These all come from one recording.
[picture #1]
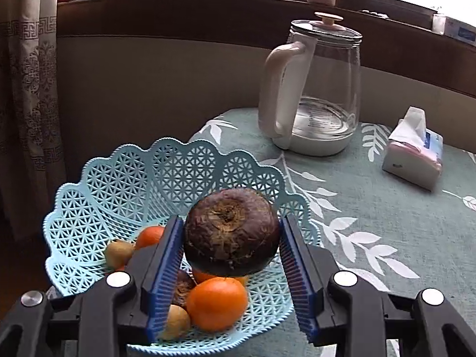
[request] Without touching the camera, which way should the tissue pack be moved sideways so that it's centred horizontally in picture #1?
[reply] left
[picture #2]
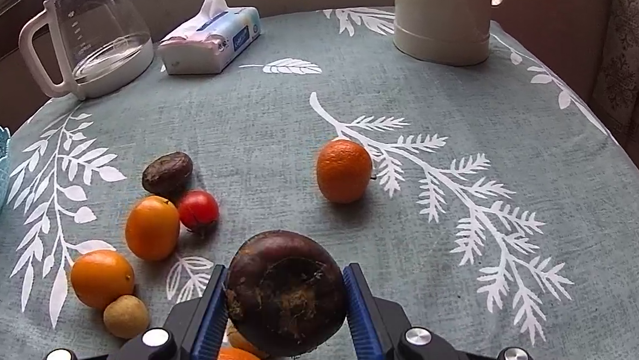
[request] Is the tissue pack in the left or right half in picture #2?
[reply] left
